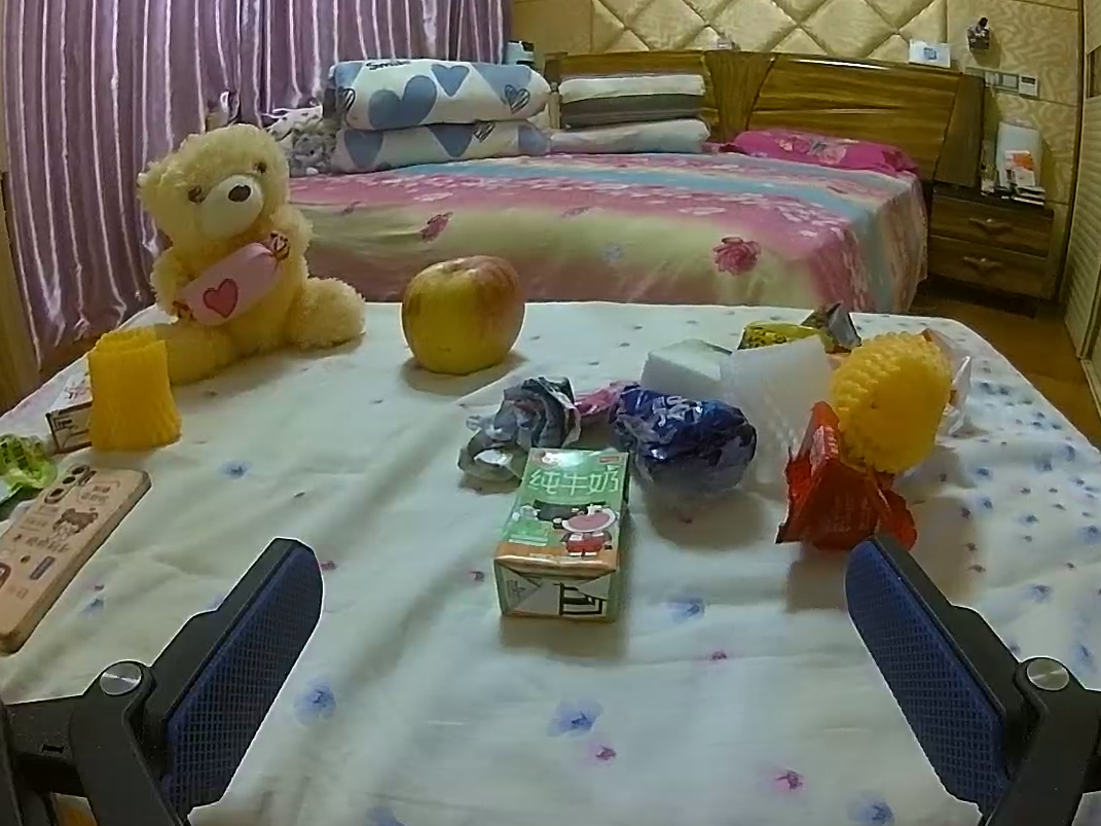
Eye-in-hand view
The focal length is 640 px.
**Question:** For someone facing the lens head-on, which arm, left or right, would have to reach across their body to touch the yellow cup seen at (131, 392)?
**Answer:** left

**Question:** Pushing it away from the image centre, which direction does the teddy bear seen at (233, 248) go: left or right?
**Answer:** left

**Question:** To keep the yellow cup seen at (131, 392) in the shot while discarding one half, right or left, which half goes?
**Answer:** right

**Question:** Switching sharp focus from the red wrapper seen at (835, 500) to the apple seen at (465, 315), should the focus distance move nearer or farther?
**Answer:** farther

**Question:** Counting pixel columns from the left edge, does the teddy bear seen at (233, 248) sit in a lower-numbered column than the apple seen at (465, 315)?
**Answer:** yes

